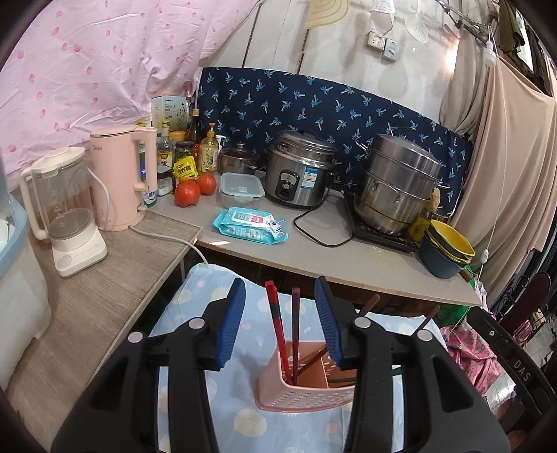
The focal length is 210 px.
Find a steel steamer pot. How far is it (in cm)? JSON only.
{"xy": [399, 178], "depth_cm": 58.9}
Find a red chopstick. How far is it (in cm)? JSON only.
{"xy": [271, 290], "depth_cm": 18.3}
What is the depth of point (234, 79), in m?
0.82
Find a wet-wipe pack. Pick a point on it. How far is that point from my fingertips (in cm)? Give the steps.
Where the fingertips would meet: pixel (278, 282), depth: about 13.1 cm
Wet-wipe pack: pixel (254, 225), depth: about 56.2 cm
Ahead = object depth - fingertip depth = 56.2 - 13.1 = 43.1 cm
Right of the fingertips: about -6.5 cm
Down from the fingertips: about -3.6 cm
Distance = sqrt(ahead^2 + right^2 + down^2) = sqrt(43.1^2 + (-6.5)^2 + (-3.6)^2) = 43.7 cm
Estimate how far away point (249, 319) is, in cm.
38.2
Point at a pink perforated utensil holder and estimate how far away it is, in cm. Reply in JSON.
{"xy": [312, 395], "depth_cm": 18.8}
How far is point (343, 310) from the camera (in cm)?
8.6
